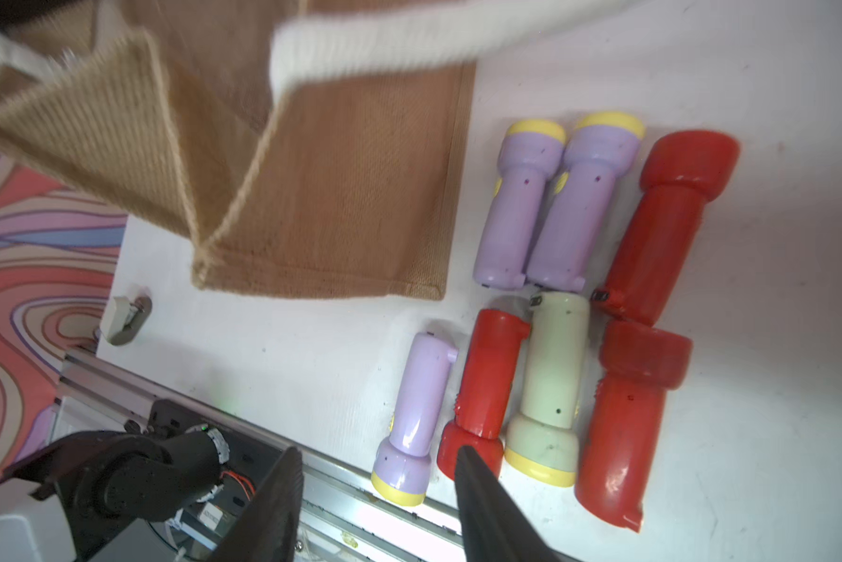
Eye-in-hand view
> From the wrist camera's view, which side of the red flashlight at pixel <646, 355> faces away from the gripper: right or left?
right
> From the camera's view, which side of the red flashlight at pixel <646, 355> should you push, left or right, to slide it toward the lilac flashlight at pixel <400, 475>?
right
